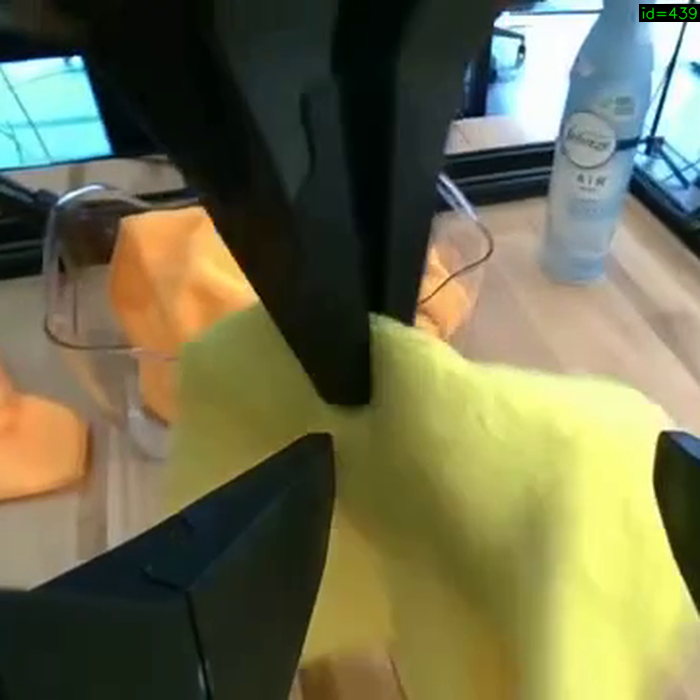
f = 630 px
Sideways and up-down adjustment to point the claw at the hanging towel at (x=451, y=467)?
0.9cm to the left; 0.0cm down.

